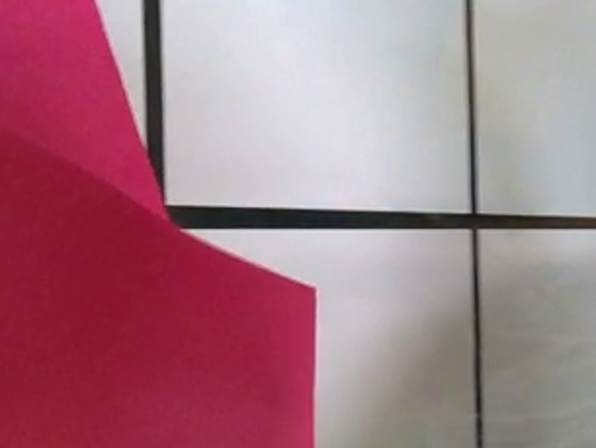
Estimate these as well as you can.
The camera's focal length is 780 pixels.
Between pixel [567, 216] and pixel [43, 208], the one closer to the camera is pixel [43, 208].
The range from the camera to pixel [354, 92] is 16.6 centimeters.
Comparing how far pixel [520, 208] and pixel [184, 255] are from the camera, the farther is pixel [520, 208].
Between pixel [184, 112] and pixel [567, 216], the distance is 14.9 centimeters.
Pixel [45, 108] lies at a distance from pixel [184, 255] of about 3.2 centimeters.
Looking through the camera, pixel [184, 112] is about 13.2 centimeters away.
The distance of pixel [43, 208] from pixel [520, 208] is about 14.7 centimeters.
